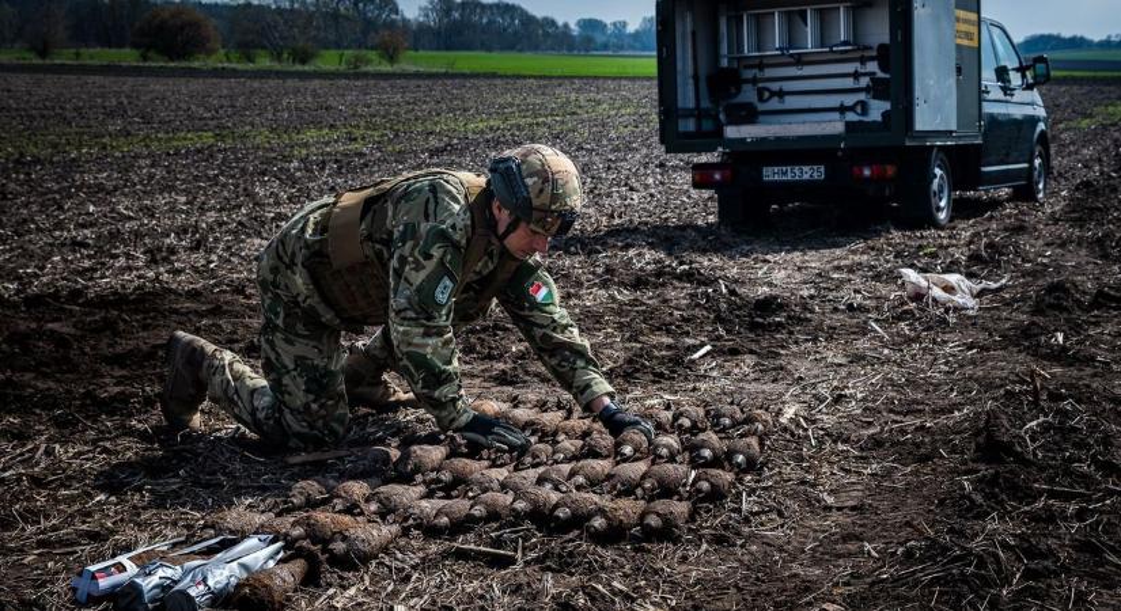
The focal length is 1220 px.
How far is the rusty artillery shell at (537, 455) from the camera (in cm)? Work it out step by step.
Edge pixels: (518, 459), (553, 454)
Actual span ≈ 15.2 cm
Span in the image = √((553 - 518)² + (459 - 454)²) = 35 px
Depth = focal length · actual span / span in the image = 1220 · 15.2 / 35 = 529.8 cm
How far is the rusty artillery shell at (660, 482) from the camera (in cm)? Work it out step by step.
Edge pixels: (636, 493), (690, 469)
Actual span ≈ 24.3 cm
Span in the image = √((690 - 636)² + (493 - 469)²) = 59 px
Depth = focal length · actual span / span in the image = 1220 · 24.3 / 59 = 502.5 cm
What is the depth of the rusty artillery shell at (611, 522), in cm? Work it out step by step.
Edge pixels: (595, 539), (640, 500)
Actual span ≈ 22.3 cm
Span in the image = √((640 - 595)² + (539 - 500)²) = 60 px
Depth = focal length · actual span / span in the image = 1220 · 22.3 / 60 = 453.4 cm
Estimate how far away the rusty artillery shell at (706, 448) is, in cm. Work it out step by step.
Edge pixels: (688, 446), (725, 446)
Actual span ≈ 16.2 cm
Span in the image = 725 - 688 = 37 px
Depth = focal length · actual span / span in the image = 1220 · 16.2 / 37 = 534.2 cm
